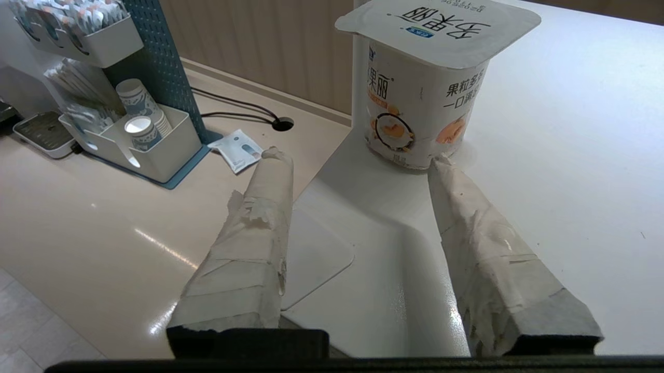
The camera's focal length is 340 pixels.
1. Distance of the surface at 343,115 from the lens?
89.6 centimetres
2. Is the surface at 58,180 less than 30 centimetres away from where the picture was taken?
No
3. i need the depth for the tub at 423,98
13.5 centimetres
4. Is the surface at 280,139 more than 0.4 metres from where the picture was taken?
Yes
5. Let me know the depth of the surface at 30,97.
88.7 centimetres
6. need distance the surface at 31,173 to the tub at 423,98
103.6 centimetres
